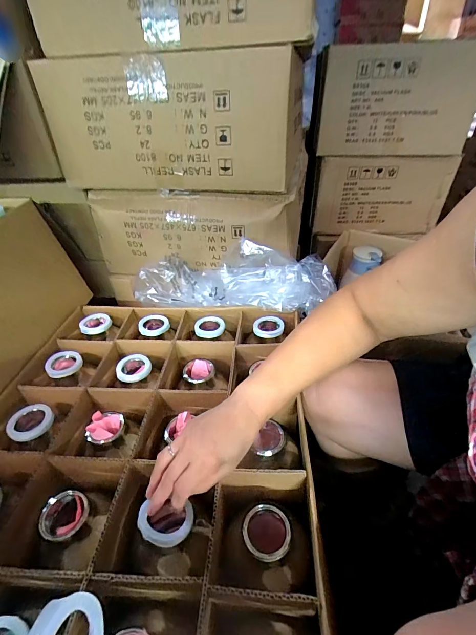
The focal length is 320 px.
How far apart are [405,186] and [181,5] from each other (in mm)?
948

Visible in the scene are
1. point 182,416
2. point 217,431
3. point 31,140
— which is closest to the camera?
point 217,431

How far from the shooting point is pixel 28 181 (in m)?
0.705

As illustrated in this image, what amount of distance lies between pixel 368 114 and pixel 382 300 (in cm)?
90.8

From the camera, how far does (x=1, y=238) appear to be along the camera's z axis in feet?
1.839

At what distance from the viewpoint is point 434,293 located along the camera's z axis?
11.50 inches

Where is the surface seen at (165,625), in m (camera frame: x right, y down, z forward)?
(-0.071, 0.301, 0.314)

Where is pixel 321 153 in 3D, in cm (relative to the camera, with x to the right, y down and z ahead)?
(28.0, -55.0, 108.2)

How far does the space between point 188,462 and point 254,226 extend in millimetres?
446

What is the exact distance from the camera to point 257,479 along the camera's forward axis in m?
0.393

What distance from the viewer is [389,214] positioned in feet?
3.964

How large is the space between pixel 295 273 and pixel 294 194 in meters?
0.152

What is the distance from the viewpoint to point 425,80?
927 millimetres

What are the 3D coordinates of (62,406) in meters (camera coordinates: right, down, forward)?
(-0.286, 0.145, 0.524)

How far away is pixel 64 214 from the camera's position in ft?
2.512

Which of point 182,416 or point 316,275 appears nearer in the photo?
point 182,416

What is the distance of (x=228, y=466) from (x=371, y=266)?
2.763 ft

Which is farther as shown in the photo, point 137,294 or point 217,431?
point 137,294

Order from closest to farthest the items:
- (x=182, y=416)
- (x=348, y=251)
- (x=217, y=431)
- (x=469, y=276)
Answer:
(x=469, y=276)
(x=217, y=431)
(x=182, y=416)
(x=348, y=251)

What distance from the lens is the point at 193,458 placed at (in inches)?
13.01

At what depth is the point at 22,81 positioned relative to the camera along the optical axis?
56.3 centimetres

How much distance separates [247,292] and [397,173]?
33.08 inches
